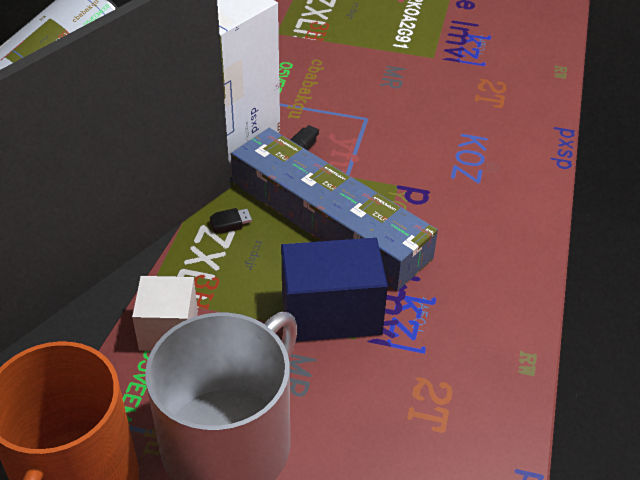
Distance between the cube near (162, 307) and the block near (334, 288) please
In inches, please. 5.0
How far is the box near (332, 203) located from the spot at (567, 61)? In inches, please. 14.3
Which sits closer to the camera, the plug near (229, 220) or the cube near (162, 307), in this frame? cube
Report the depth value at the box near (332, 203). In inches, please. 30.5
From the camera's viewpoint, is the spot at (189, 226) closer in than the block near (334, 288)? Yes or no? no
